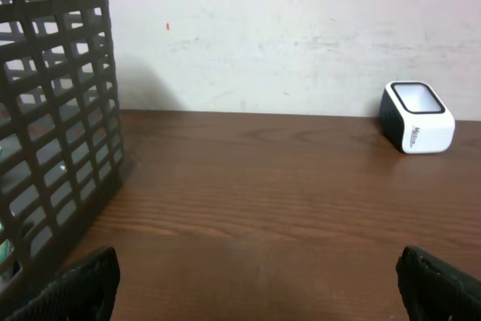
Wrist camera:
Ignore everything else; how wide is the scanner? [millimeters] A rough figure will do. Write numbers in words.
One hundred nineteen millimetres.
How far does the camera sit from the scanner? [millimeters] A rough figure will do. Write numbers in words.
Four hundred fifty-one millimetres.
